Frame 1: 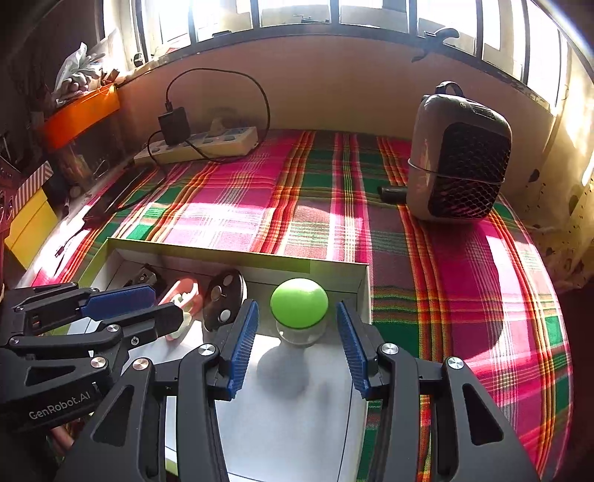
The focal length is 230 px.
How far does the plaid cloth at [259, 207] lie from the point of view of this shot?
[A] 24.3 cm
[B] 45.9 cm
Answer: A
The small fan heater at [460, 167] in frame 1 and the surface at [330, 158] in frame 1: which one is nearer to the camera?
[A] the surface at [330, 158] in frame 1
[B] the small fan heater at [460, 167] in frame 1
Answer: B
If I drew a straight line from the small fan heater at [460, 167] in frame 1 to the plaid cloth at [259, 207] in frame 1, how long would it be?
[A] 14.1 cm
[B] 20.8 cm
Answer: B
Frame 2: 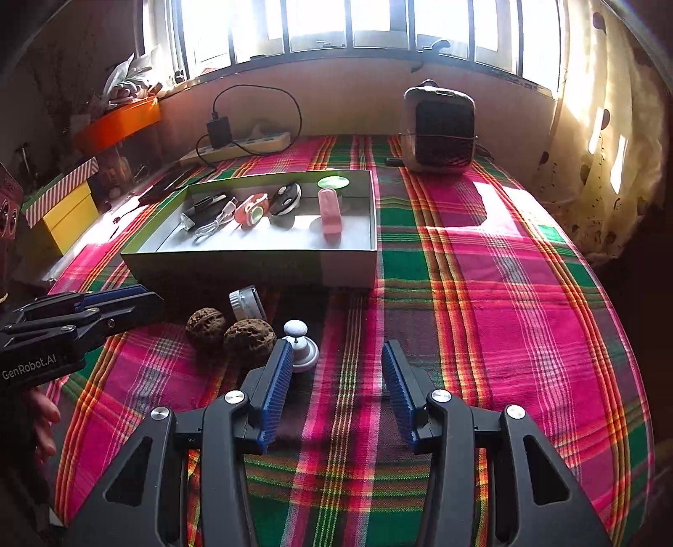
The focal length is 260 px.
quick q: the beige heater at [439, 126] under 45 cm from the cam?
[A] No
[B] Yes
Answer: B
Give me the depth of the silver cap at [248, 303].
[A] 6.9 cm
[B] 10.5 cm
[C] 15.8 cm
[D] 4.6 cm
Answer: C
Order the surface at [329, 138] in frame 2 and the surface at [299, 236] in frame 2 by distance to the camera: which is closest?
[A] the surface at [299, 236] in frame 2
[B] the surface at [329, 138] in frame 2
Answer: A
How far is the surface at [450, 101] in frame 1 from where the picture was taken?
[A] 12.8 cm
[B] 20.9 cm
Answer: A
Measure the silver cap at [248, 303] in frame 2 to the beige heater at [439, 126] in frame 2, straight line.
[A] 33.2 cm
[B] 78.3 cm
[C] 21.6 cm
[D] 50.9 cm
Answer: A
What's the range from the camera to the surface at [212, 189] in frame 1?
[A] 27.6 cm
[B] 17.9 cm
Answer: A
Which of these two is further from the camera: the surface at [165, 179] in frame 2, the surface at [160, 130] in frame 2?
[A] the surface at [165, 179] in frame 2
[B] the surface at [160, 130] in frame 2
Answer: B
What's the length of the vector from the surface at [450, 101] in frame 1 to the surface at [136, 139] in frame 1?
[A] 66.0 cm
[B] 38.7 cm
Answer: A
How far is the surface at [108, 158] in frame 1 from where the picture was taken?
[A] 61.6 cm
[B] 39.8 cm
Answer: B
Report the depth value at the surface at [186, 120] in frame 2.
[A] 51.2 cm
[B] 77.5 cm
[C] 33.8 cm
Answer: A
